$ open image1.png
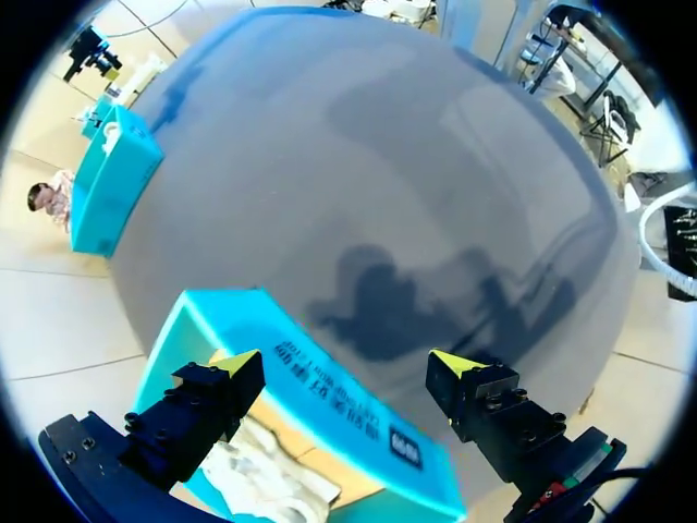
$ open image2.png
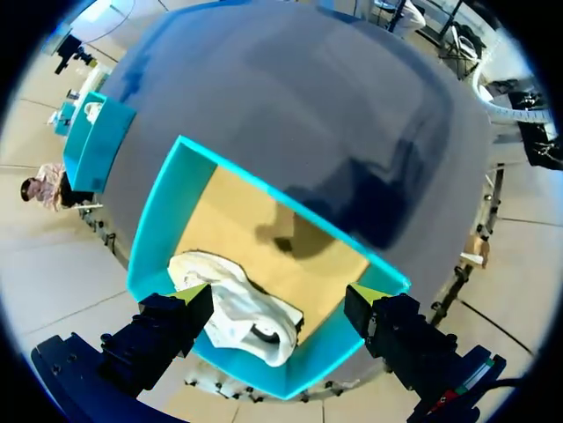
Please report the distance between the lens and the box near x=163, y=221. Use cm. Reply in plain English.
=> About 28.0 centimetres from the camera.
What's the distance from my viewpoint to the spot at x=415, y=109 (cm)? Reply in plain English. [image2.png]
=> Estimated at 29.3 centimetres.
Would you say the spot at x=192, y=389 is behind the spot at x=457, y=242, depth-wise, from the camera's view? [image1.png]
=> no
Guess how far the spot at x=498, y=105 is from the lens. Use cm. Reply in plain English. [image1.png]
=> 27.0 centimetres.
